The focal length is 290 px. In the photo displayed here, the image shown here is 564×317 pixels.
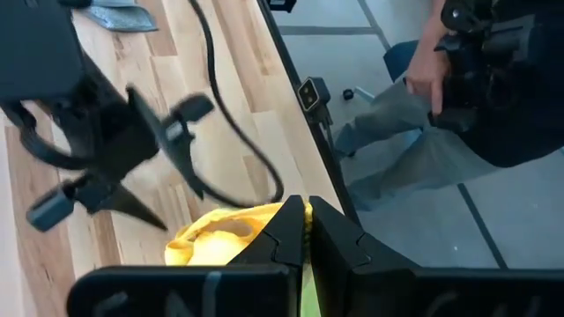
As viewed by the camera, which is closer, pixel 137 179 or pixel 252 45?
pixel 137 179

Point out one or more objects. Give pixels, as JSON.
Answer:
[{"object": "person", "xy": [426, 74]}]

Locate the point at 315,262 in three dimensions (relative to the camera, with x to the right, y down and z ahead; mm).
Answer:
(9, 31, 87)

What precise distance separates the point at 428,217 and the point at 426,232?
9.5 cm

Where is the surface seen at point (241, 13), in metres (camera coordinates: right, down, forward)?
(-0.081, -0.285, 0.548)

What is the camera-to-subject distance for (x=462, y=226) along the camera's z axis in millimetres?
1584

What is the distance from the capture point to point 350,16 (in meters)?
1.964

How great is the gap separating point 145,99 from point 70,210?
0.211 metres

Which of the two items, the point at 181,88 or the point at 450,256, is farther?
the point at 450,256

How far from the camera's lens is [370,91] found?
5.683 feet

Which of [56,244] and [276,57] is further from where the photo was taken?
[276,57]

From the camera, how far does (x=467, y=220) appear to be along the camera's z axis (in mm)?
1618

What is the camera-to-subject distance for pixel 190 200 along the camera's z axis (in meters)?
0.383

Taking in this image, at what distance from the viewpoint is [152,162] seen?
382 millimetres

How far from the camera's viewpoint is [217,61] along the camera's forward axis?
48.5cm

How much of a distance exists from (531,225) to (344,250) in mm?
2402

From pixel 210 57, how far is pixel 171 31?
0.075 meters

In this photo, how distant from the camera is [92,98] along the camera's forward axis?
0.211 m
